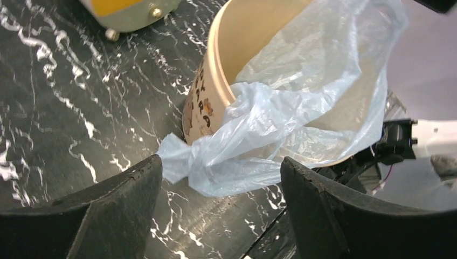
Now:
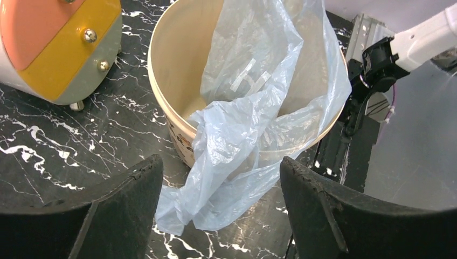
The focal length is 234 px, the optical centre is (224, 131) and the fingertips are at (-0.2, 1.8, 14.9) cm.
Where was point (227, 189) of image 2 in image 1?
[234, 165]
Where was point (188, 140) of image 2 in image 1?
[215, 107]
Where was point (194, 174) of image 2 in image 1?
[225, 130]
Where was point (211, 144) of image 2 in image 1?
[255, 111]
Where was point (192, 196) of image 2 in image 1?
[214, 148]
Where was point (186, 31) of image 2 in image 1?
[253, 17]
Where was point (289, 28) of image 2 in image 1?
[353, 57]
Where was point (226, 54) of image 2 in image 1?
[277, 56]
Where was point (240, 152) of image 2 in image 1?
[275, 132]
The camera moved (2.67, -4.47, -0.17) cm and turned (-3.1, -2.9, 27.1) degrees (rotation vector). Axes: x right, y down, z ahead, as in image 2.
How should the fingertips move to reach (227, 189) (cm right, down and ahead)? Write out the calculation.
In image 1: (234, 165)
Lens distortion: small
Without the rotation = (234, 165) rotated by (3.1, 2.9, -27.1) degrees = (257, 142)
Shift in y = 142 − 189 = -47 px
Pixels from centre = 142 − 131 = 11 px
Depth = (focal length × move down − pixels from centre × move ahead) ÷ shift = (234 × (-4.47) − 11 × (-0.17)) ÷ (-47) = (-1045.98 − (-1.87)) ÷ (-47) = -1044.11 ÷ (-47) = 22.2 cm
Right of the camera = (x − centre x) × depth ÷ focal length = (227 − 224) × 22.2 ÷ 234 = 0.3 cm
Down from the camera = (y − centre y) × depth ÷ focal length = (189 − 131) × 22.2 ÷ 234 = 5.5 cm
Offset = (right, down, depth) − fingertips = (0.3, 5.5, 22.2) − (-0.2, 1.8, 14.9) = (0.5, 3.7, 7.3) cm
Between the fingers? no
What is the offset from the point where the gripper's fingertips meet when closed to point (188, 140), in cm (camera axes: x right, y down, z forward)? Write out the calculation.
In image 1: (215, 107)
Lens distortion: small
Without the rotation = (215, 107) rotated by (3.1, 2.9, -27.1) degrees = (213, 99)
Shift in y = 99 − 140 = -41 px
Pixels from centre = 99 − 131 = -32 px
Depth = (focal length × move down − pixels from centre × move ahead) ÷ shift = (234 × (-4.47) − (-32) × (-0.17)) ÷ (-41) = (-1045.98 − 5.44) ÷ (-41) = -1051.42 ÷ (-41) = 25.6 cm
Right of the camera = (x − centre x) × depth ÷ focal length = (188 − 224) × 25.6 ÷ 234 = -3.9 cm
Down from the camera = (y − centre y) × depth ÷ focal length = (140 − 131) × 25.6 ÷ 234 = 1.0 cm
Offset = (right, down, depth) − fingertips = (-3.9, 1.0, 25.6) − (-0.2, 1.8, 14.9) = (-3.7, -0.8, 10.7) cm
Between the fingers? no
